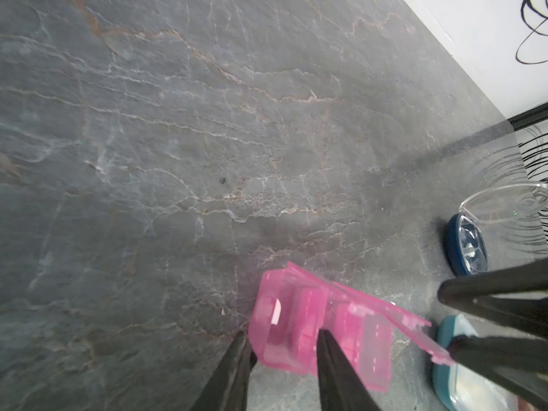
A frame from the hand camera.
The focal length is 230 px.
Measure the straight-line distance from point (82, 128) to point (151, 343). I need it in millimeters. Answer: 88 millimetres.
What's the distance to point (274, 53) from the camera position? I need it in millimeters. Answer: 171 millimetres.
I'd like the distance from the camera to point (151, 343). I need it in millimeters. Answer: 93 millimetres.
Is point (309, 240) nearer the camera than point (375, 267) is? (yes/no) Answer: Yes.
